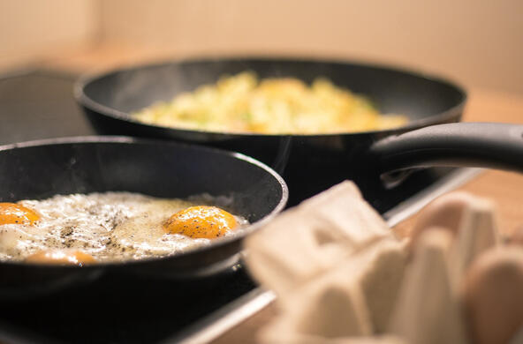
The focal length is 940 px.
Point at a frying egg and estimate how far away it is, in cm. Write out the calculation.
Location: (201, 222)
Edges: (164, 224), (236, 221)
Size in pixels = sqrt((236 - 164)^2 + (224 - 221)^2) = 72 px
Real size ≈ 3.9 cm
Depth = focal length * real size / size in pixels = 940 * 3.9 / 72 = 50.9 cm
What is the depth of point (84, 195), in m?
0.56
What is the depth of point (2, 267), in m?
0.42
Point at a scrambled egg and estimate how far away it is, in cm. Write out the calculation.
Location: (269, 108)
Edges: (132, 114), (405, 116)
Size in pixels = sqrt((405 - 132)^2 + (116 - 114)^2) = 273 px
Real size ≈ 22.6 cm
Depth = focal length * real size / size in pixels = 940 * 22.6 / 273 = 77.8 cm
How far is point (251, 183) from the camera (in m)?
0.53
